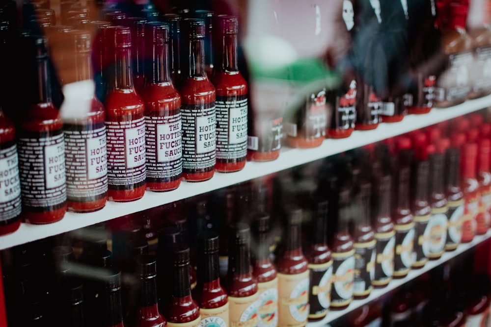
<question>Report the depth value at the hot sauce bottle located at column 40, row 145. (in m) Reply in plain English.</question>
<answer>It's about 0.873 m away.</answer>
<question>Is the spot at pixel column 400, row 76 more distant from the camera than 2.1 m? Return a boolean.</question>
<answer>False</answer>
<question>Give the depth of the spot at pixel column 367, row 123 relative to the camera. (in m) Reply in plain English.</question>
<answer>Close to 1.232 m.</answer>
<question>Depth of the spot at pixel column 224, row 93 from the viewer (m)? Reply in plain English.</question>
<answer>1.021 m, roughly.</answer>
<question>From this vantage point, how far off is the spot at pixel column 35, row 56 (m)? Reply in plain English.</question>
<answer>Around 0.865 m.</answer>
